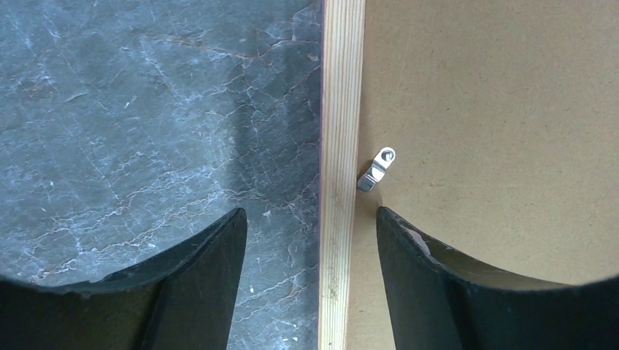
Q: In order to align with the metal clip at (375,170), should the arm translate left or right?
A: Right
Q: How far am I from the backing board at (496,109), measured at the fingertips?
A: 0.100 meters
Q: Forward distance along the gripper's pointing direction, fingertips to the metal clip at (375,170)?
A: 0.019 meters
